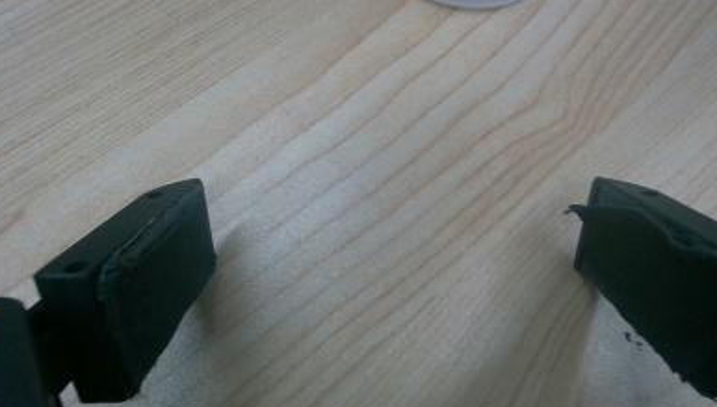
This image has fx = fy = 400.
(1) does the spot at (x=93, y=36) sit further than 10 cm away from the lens
Yes or no?
Solution: yes
(2) does the spot at (x=314, y=238) sit further than 7 cm away from the lens
Yes or no?
Solution: yes
(3) does the spot at (x=333, y=236) sit further than 5 cm away from the lens
Yes or no?
Solution: yes
(4) does the spot at (x=495, y=34) sit further than 7 cm away from the lens
Yes or no?
Solution: yes
(5) does the spot at (x=110, y=370) sit further than 10 cm away from the lens
Yes or no?
Solution: no
(6) does the spot at (x=214, y=337) sit further than 5 cm away from the lens
Yes or no?
Solution: yes
(7) depth of the spot at (x=558, y=274)
(in cm)
Solution: 9.9
(8) Find the real distance, not the image one, between the spot at (x=314, y=238) and the spot at (x=333, y=236). (in cm)
Solution: 0.5
